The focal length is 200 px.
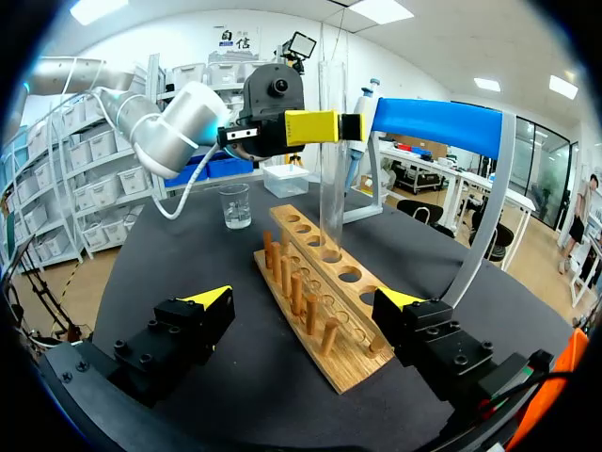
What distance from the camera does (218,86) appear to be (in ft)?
4.275

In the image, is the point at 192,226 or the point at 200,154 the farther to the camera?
the point at 200,154

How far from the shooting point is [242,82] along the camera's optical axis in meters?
1.427

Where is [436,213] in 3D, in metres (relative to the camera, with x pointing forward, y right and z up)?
(1.015, 0.801, 0.040)

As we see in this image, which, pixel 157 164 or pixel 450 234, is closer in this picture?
pixel 157 164

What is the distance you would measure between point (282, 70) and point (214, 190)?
0.527 meters

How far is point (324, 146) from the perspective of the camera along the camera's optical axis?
5.63 inches

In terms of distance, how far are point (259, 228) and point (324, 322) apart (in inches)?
10.20

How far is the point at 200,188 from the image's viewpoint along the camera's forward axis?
6.240ft

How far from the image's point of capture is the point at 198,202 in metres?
0.531

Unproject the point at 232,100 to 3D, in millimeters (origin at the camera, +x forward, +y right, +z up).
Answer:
(1386, -613, 1015)

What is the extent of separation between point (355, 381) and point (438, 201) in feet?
11.220

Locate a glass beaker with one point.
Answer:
(236, 205)

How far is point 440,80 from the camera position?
3.074 m

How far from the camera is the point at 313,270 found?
27.9cm

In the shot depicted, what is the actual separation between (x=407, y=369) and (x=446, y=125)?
0.306 metres

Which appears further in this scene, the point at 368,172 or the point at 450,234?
the point at 368,172

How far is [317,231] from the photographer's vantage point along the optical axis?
0.233 meters
